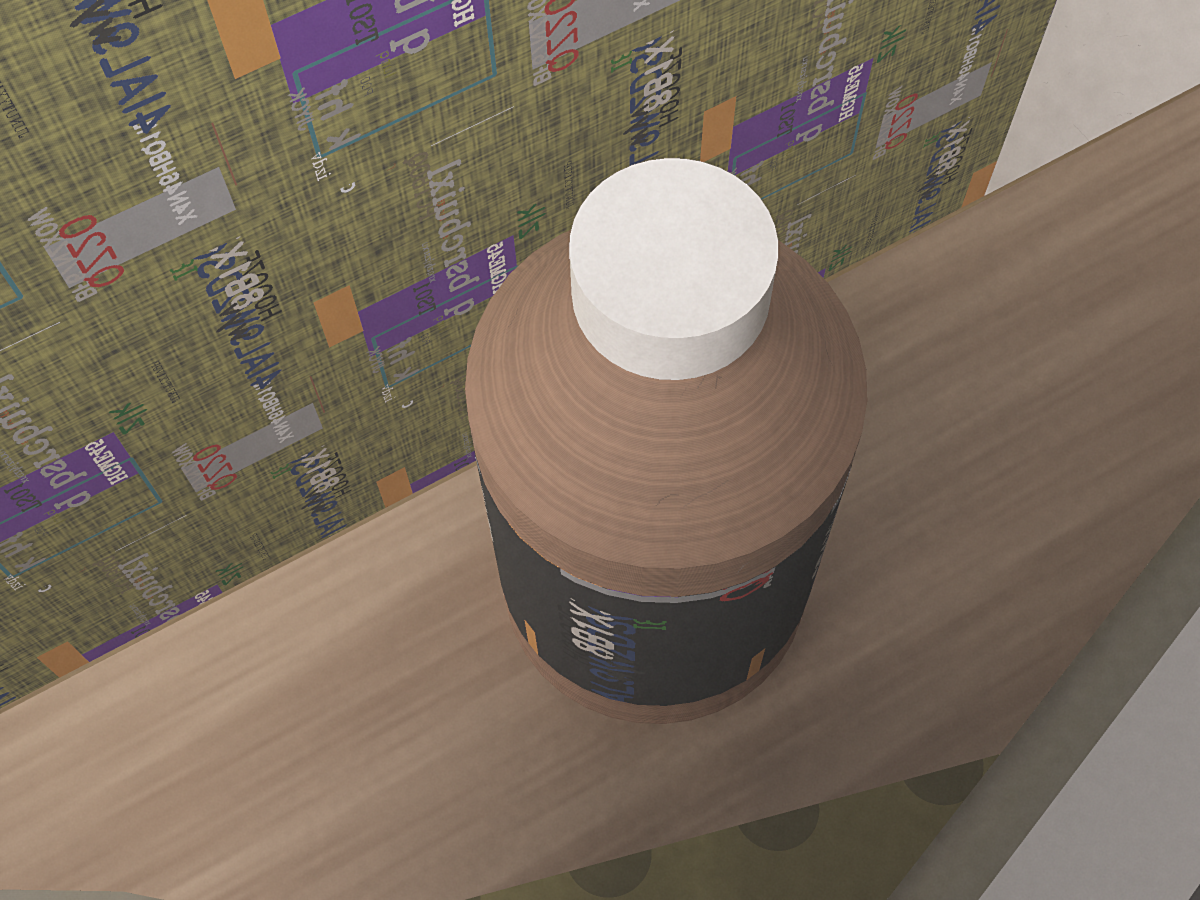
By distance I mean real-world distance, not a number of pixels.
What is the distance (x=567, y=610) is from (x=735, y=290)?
8.5 centimetres

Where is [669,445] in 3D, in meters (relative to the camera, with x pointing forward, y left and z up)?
(0.246, -0.011, 0.001)

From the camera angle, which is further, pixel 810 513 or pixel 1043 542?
pixel 1043 542

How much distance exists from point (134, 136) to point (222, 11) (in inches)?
1.91

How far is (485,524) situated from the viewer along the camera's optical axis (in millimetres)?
364

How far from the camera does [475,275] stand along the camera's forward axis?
633mm

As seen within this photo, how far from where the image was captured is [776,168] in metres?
0.69

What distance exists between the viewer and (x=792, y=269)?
266 mm

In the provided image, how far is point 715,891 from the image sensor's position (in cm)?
33.0

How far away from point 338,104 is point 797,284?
278mm

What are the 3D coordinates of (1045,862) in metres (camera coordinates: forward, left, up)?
(0.116, -0.032, -0.030)

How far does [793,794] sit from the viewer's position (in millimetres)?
339

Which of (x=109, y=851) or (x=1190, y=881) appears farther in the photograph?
(x=109, y=851)

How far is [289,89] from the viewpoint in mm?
485

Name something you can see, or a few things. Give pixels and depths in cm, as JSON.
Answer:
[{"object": "bottle", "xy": [663, 442], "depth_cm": 24.6}]

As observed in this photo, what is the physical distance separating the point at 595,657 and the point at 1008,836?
7.03 inches

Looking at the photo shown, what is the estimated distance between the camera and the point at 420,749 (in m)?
0.34
